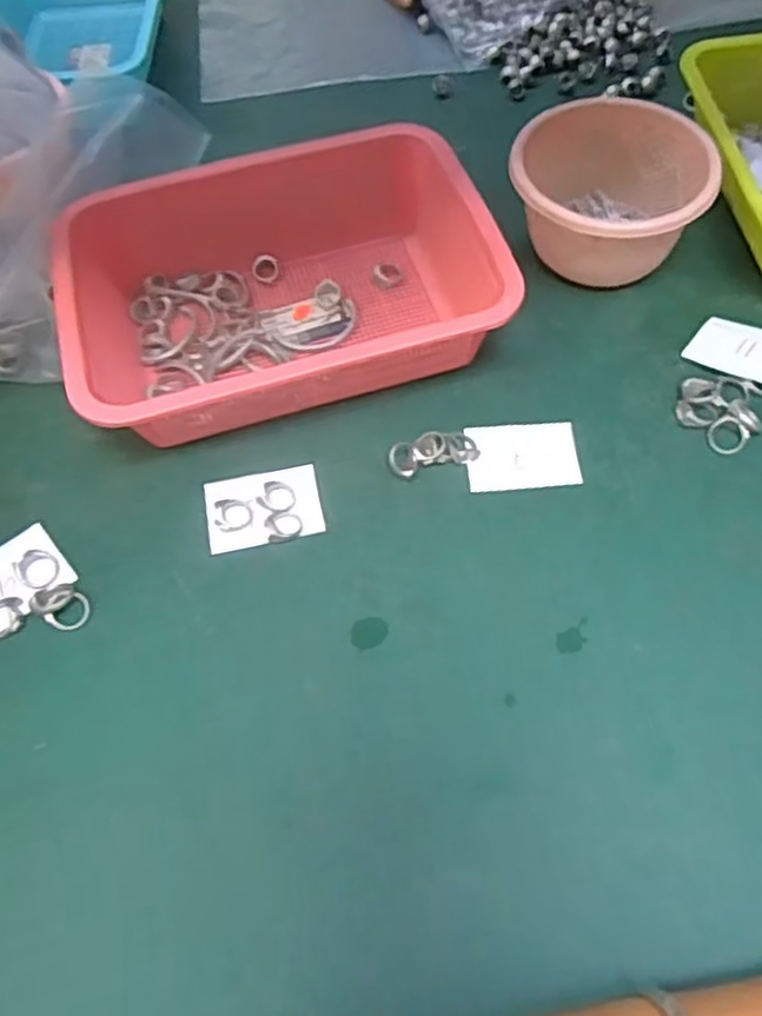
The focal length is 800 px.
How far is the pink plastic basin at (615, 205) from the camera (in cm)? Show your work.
Opposite edges: (509, 180), (722, 180)
Physical size ≈ 16.6 cm
Apparent size = 722 - 509 = 213 px
Depth = focal length · physical size / apparent size = 800 · 16.6 / 213 = 62.3 cm
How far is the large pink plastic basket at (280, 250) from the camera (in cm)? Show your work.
Opposite edges: (58, 355), (505, 238)
Physical size ≈ 34.6 cm
Apparent size = √((505 - 58)² + (355 - 238)²) = 462 px
Depth = focal length · physical size / apparent size = 800 · 34.6 / 462 = 59.9 cm
